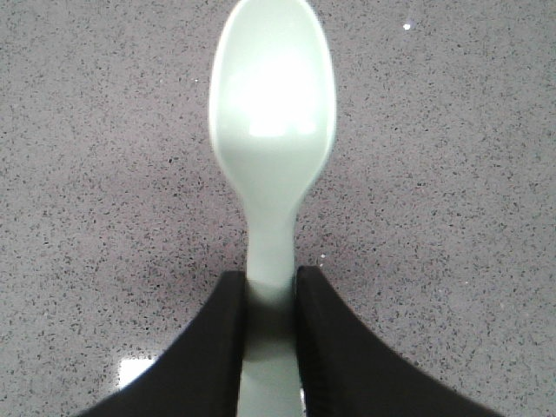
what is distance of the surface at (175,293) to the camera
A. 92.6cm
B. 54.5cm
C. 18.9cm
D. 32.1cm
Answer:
D
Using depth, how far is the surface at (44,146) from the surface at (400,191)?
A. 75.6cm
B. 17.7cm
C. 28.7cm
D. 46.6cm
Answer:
C
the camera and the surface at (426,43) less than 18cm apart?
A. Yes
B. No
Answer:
B
